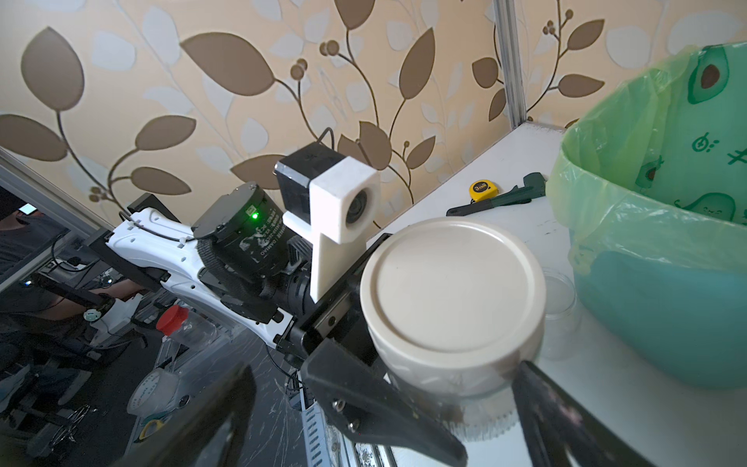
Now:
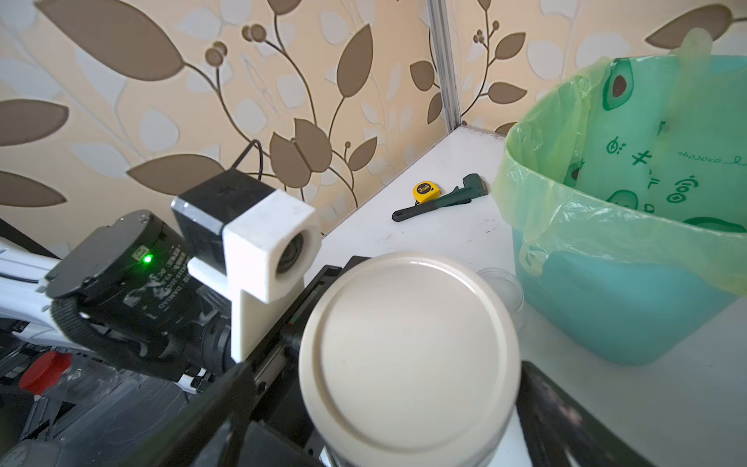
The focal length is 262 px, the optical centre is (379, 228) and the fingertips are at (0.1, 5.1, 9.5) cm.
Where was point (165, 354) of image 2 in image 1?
[262, 294]
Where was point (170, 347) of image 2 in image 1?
[265, 290]
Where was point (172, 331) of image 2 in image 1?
[267, 276]
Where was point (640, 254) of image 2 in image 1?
[700, 258]
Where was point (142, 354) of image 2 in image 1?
[248, 290]
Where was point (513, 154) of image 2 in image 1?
[569, 154]
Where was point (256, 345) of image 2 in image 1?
[329, 289]
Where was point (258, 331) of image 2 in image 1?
[331, 276]
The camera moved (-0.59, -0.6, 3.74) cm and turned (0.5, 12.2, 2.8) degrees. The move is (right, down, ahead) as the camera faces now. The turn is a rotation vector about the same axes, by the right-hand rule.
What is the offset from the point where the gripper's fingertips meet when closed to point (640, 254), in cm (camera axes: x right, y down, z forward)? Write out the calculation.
Same point in image 1: (700, 258)
Lens distortion: small
Corrected for the turn = (700, 258) rotated by (-0.5, -12.2, -2.8) degrees = (589, 243)
Disparity in x = 589 − 640 = -51 px
Pixels from centre = 589 − 379 = 210 px
Depth = (focal length × move right − pixels from centre × move ahead) ÷ disparity = (262 × (-0.59) − 210 × 3.74) ÷ (-51) = (-154.58 − 785.4) ÷ (-51) = -939.98 ÷ (-51) = 18.4 cm
Right of the camera = (x − centre x) × depth ÷ focal length = (640 − 379) × 18.4 ÷ 262 = 18.3 cm
Down from the camera = (y − centre y) × depth ÷ focal length = (254 − 228) × 18.4 ÷ 262 = 1.8 cm
Offset = (right, down, depth) − fingertips = (18.3, 1.8, 18.4) − (0.1, 5.1, 9.5) = (18.2, -3.3, 8.9) cm
Between the fingers? no
